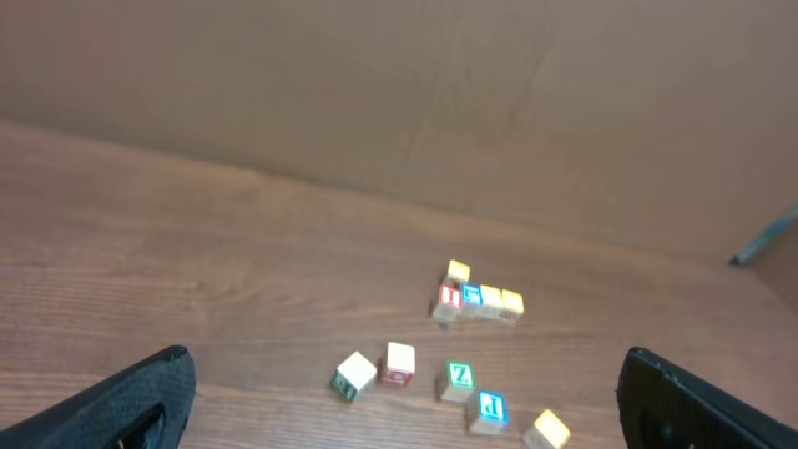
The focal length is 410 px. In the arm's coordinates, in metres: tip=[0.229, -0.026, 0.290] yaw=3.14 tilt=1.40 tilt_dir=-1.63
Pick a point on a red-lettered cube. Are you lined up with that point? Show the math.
Red-lettered cube: at (400, 357)
Going straight down, the gripper lands: below the picture
Gap right in the picture ~ 0.090 m
Gap up in the picture ~ 0.204 m
Picture right, in the arm's axes = (cos(yaw), sin(yaw)) = (cos(3.14), sin(3.14)) = (-1.000, 0.002)
Picture up, in the arm's axes = (-sin(yaw), cos(yaw)) = (-0.002, -1.000)
Move = gap right * picture right + gap up * picture up = 0.090 * (-1.000, 0.002) + 0.204 * (-0.002, -1.000) = (-0.090, -0.204) m
Target = tip + move = (0.229, -0.026) + (-0.090, -0.204) = (0.139, -0.230) m
Distance to move = sqrt((-0.090)**2 + (-0.204)**2) = 0.223 m
Lined up (within 0.02 m)? 0.223 >= 0.02, so no
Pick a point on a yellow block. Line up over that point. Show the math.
Yellow block: at (550, 425)
Going straight down, the gripper lands: below the picture
Gap right in the picture ~ 0.251 m
Gap up in the picture ~ 0.154 m
Picture right, in the arm's axes = (cos(yaw), sin(yaw)) = (cos(3.14), sin(3.14)) = (-1.000, 0.002)
Picture up, in the arm's axes = (-sin(yaw), cos(yaw)) = (-0.002, -1.000)
Move = gap right * picture right + gap up * picture up = 0.251 * (-1.000, 0.002) + 0.154 * (-0.002, -1.000) = (-0.251, -0.153) m
Target = tip + move = (0.229, -0.026) + (-0.251, -0.153) = (-0.022, -0.179) m
Distance to move = sqrt((-0.251)**2 + (-0.153)**2) = 0.294 m
Lined up before moving (within 0.02 m)? 0.294 >= 0.02, so no
